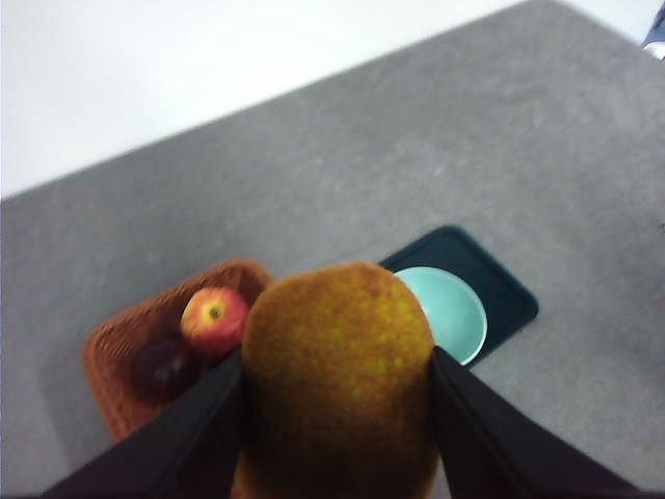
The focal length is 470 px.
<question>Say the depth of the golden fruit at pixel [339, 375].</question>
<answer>9.8 centimetres</answer>
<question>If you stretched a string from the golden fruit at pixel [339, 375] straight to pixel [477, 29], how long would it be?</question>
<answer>97.5 centimetres</answer>
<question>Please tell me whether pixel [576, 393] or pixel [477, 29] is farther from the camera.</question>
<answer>pixel [477, 29]</answer>
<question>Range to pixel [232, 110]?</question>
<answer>75.6 centimetres</answer>
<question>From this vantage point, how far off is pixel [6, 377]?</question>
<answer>50.2 centimetres</answer>
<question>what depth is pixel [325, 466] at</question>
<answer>9.7 centimetres</answer>
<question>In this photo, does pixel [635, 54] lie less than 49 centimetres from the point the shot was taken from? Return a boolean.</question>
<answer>false</answer>
